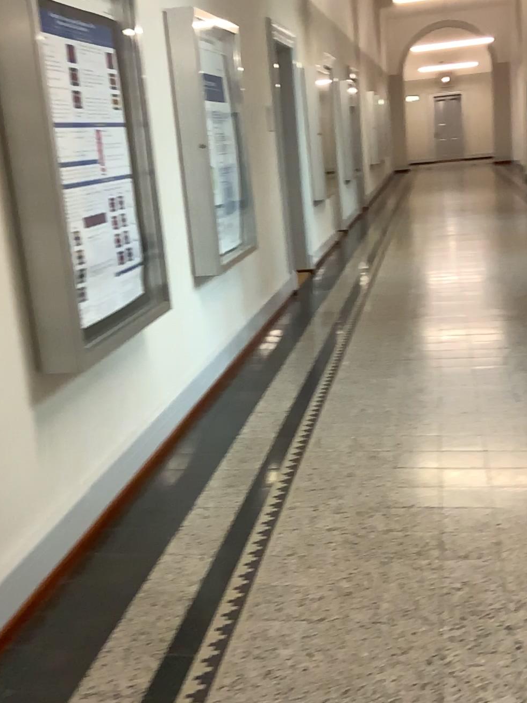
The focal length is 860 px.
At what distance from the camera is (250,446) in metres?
4.19

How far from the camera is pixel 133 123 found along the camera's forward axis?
3831mm

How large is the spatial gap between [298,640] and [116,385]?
5.23 ft

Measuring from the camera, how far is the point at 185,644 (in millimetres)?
2623

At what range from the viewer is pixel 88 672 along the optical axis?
8.30 feet

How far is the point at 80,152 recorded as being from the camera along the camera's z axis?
10.8 ft

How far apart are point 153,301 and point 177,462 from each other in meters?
0.78

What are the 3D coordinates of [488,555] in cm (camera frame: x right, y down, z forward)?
(77, 70, 298)

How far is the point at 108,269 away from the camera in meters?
3.54

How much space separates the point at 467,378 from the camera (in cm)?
491

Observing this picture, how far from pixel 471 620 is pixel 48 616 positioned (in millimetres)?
1346

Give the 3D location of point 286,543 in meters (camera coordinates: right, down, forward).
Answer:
(0.08, 0.70, 3.19)

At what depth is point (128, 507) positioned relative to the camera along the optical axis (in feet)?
11.9

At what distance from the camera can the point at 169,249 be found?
14.3 ft

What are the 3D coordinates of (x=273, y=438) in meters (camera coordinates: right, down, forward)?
(0.05, 0.43, 4.26)
